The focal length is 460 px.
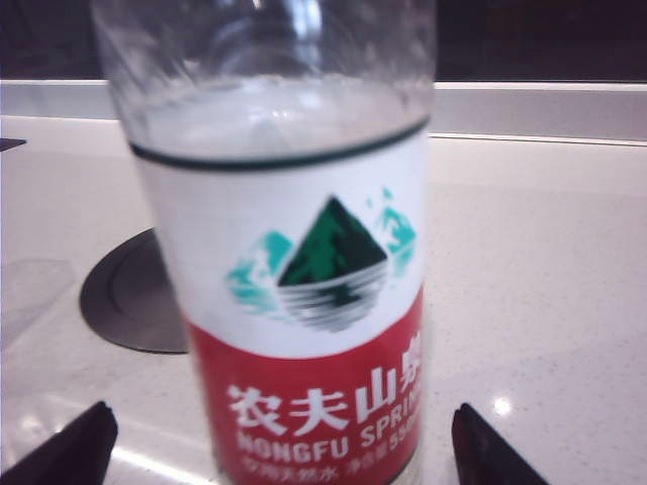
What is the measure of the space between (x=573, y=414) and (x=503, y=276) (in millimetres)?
100

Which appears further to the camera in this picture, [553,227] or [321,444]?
[553,227]

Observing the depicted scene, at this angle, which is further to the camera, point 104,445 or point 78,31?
point 78,31

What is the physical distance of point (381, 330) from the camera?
0.096m

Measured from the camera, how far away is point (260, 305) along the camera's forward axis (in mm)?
86

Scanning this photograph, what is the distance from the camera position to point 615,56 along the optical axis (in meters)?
0.447

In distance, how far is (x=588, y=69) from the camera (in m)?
0.459

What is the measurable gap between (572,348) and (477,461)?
149 mm

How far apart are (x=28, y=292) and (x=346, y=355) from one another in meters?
0.263

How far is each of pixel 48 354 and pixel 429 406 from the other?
7.25 inches

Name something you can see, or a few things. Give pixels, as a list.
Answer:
- mineral water bottle (273, 252)

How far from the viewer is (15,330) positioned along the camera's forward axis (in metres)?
0.246

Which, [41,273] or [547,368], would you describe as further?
[41,273]

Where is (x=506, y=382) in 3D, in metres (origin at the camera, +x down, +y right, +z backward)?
(0.060, 0.076, -0.196)

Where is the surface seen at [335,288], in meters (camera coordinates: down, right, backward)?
(0.009, 0.001, -0.086)

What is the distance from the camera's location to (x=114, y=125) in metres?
0.650

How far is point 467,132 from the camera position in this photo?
50.1cm

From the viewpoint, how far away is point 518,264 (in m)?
0.279
